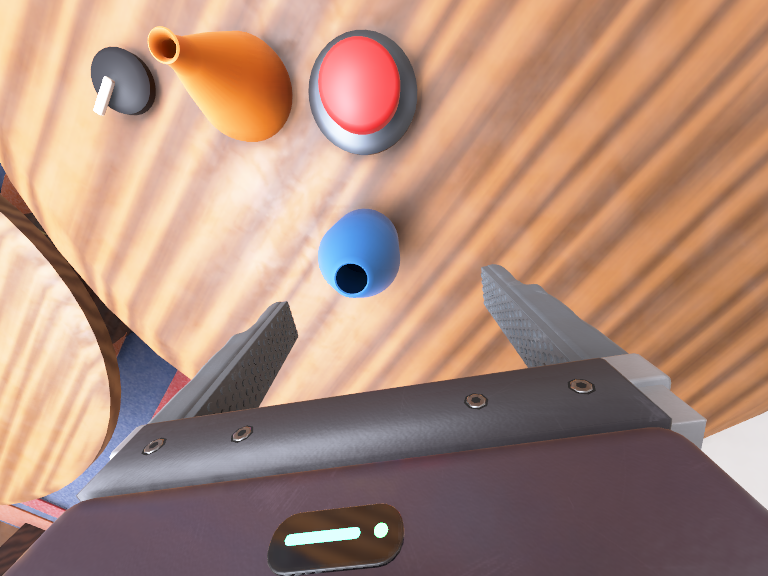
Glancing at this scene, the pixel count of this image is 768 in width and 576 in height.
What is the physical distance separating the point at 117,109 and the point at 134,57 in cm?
5.1

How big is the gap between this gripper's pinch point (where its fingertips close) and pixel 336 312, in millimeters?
220

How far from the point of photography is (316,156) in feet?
1.10

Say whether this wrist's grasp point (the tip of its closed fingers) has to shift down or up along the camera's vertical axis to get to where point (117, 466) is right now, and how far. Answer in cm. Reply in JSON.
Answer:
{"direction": "down", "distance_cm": 2.9}

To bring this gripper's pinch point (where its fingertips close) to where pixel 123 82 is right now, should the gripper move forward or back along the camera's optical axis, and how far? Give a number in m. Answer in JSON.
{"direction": "forward", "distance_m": 0.116}

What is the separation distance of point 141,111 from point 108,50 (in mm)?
51

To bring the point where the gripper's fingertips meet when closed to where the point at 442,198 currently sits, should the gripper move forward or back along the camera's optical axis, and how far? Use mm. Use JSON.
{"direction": "forward", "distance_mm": 162}

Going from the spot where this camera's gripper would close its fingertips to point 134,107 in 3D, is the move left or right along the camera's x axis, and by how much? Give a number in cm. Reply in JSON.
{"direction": "left", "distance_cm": 24.4}

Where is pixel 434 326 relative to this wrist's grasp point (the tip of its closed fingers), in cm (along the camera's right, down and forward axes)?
(6.2, 3.9, 21.5)

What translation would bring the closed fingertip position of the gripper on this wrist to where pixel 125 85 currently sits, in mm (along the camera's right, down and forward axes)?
(-245, -200, 117)

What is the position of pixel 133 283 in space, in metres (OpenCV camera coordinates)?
(-0.304, -0.005, 0.389)

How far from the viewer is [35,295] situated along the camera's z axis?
706mm

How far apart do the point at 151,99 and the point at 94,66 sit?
0.05m

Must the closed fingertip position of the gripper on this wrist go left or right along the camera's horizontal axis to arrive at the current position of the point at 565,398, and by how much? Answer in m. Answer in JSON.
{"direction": "right", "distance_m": 0.034}

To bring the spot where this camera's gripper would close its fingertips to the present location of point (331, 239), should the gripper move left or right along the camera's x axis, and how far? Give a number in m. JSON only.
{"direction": "left", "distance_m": 0.045}

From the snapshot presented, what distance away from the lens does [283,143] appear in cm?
33.2

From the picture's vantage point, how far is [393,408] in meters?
0.07

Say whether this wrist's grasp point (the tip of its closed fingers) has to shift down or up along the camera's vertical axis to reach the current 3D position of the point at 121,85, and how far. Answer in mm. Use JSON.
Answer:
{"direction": "up", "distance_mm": 200}

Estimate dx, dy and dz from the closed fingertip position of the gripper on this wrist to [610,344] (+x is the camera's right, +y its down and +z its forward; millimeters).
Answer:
(63, 7, -95)

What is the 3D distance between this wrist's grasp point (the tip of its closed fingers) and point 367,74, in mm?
197
